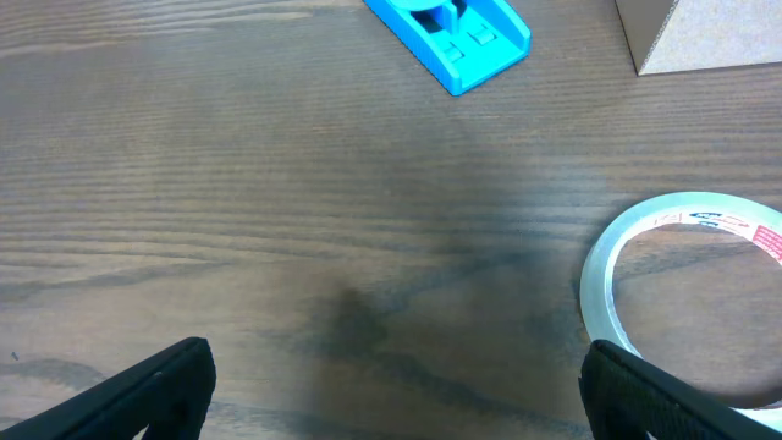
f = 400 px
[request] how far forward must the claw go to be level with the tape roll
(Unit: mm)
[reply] ~77 mm
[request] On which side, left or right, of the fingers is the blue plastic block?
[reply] right
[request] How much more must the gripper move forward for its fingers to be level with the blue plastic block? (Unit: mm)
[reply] ~180 mm
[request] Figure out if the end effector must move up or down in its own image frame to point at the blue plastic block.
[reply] up
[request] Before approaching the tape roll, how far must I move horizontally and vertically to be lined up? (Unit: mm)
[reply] right: 137 mm and up: 4 mm
